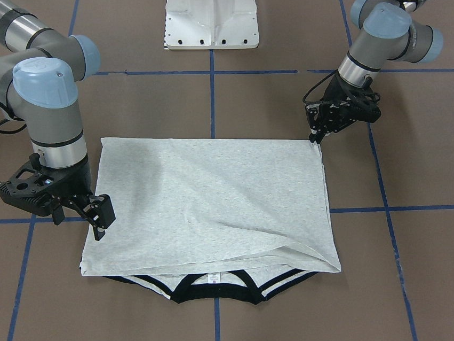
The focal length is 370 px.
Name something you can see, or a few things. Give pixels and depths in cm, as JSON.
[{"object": "grey cartoon print t-shirt", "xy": [196, 219], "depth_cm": 80.9}]
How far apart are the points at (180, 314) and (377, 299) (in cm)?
41.0
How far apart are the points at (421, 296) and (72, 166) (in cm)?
73.1
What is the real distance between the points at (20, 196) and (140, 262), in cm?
30.8
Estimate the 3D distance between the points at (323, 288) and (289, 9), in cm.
80.5
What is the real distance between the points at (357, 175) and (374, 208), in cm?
8.8
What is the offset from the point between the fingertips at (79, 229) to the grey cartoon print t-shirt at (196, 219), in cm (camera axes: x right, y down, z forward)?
20.9, -0.1, 11.0
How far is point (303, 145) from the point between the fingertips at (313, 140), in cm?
2.9
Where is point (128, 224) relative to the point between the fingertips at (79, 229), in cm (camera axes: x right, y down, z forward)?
6.1, 0.9, 10.8
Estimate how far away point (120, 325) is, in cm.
73.0
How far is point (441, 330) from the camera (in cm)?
75.2
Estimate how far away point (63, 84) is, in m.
0.50
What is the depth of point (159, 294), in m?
0.76
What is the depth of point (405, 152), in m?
0.92
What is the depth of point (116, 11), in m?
1.08
